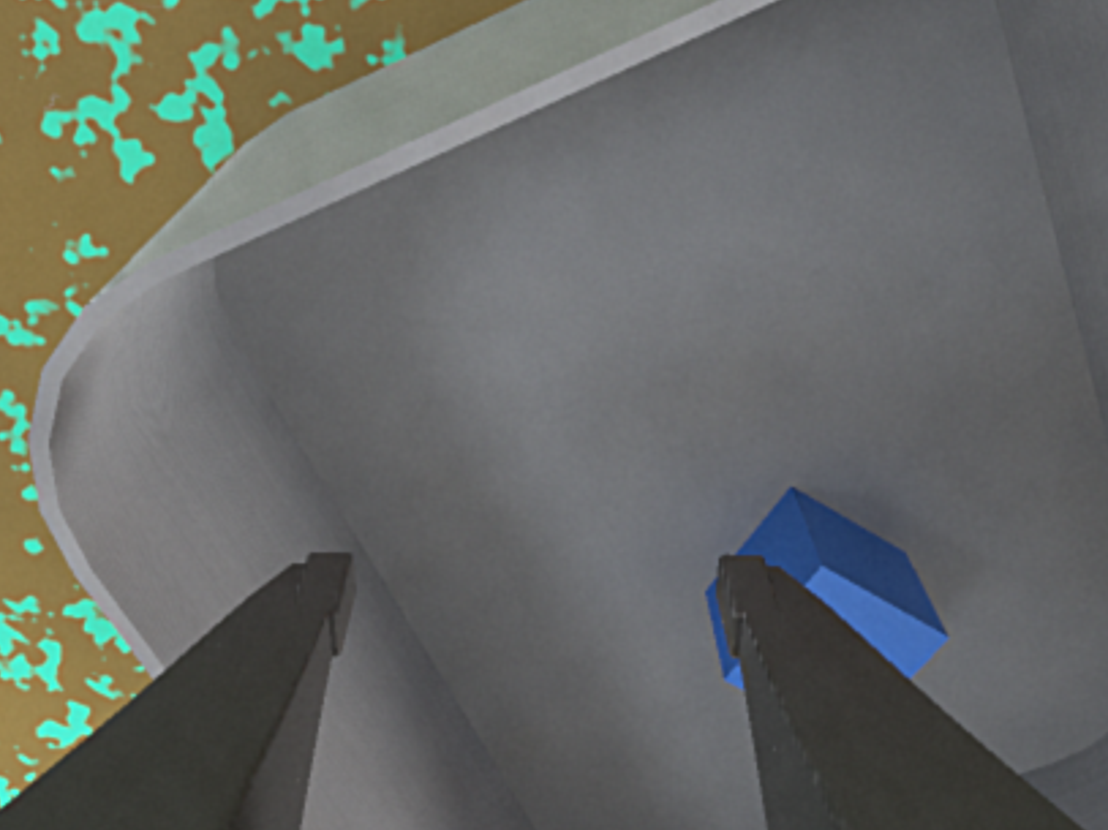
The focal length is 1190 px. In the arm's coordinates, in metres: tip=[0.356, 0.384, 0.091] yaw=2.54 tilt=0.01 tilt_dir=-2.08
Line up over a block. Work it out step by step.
Block: at (845, 581)
Spot straight below the gripper: (538, 337)
Offset right in the image ≈ 0.061 m
Offset up in the image ≈ -0.037 m
Image right, in the arm's axes = (cos(yaw), sin(yaw)) = (cos(2.54), sin(2.54)) = (-0.824, 0.566)
Image up, in the arm's axes = (-sin(yaw), cos(yaw)) = (-0.566, -0.824)
Move = offset right × image right + offset up × image up = 0.061 × (-0.824, 0.566) + (-0.037) × (-0.566, -0.824) = (-0.029, 0.065) m
Goal = tip + move = (0.356, 0.384) + (-0.029, 0.065) = (0.327, 0.449) m
Distance to move = √((-0.029)² + 0.065²) = 0.071 m
Lined up to begin with (within 0.02 m)? 0.071 ≥ 0.02, so no
